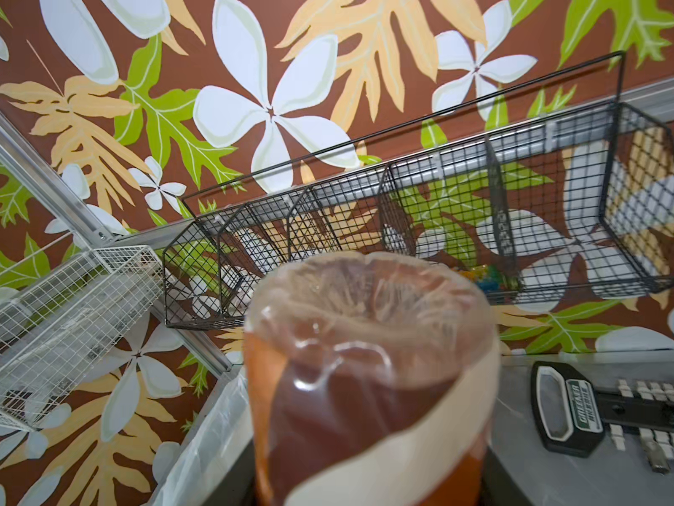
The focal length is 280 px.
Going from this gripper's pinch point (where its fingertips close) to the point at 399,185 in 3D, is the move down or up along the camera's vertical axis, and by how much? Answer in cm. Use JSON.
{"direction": "up", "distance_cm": 12.8}

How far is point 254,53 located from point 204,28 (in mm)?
61

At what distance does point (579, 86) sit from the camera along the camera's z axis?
0.266m

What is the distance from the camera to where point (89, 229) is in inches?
23.40

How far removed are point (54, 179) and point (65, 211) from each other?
0.176 ft

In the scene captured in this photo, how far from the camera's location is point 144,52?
0.377m

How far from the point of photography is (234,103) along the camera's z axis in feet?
1.256

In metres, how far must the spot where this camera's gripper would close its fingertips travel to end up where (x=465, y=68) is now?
0.327

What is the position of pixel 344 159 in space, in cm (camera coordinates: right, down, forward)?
(1.2, -11.8, 38.3)

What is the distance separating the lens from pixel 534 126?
270 mm

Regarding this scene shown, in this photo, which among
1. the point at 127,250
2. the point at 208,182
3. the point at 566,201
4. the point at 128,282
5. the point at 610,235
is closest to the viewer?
the point at 610,235

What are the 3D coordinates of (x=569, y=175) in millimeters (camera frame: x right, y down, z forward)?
(279, -87, 316)

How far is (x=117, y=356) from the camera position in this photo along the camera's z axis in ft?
2.064

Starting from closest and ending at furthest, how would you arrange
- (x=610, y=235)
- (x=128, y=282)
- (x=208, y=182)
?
(x=610, y=235) < (x=208, y=182) < (x=128, y=282)

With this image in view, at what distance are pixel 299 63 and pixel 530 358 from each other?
0.570 m

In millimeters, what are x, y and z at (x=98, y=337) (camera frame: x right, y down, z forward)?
(-354, 118, 459)

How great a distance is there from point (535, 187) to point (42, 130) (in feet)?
2.445

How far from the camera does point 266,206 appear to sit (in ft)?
1.394

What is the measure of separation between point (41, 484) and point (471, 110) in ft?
2.728

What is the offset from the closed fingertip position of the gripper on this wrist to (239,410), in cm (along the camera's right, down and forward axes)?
(-10.6, 10.1, 20.9)

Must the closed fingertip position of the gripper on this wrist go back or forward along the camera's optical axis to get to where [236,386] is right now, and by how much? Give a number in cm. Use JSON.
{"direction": "forward", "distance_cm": 21.3}

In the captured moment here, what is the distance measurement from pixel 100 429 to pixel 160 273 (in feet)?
1.014

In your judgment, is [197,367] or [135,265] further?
[197,367]

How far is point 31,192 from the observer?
54.7 cm

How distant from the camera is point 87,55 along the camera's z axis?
400 millimetres

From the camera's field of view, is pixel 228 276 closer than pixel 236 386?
No

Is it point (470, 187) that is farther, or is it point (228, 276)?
point (228, 276)
